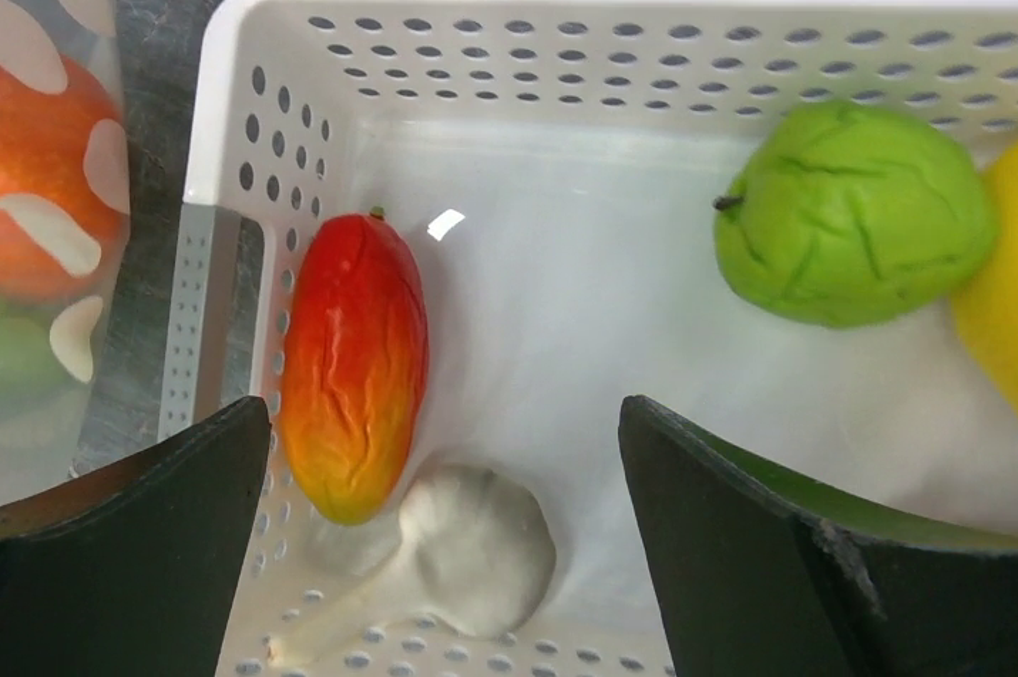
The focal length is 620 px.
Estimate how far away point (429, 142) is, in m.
0.25
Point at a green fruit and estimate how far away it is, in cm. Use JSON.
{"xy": [857, 218], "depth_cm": 16.4}
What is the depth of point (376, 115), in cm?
24.9
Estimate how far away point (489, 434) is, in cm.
24.2
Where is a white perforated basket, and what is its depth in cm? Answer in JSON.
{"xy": [551, 121], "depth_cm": 23.4}
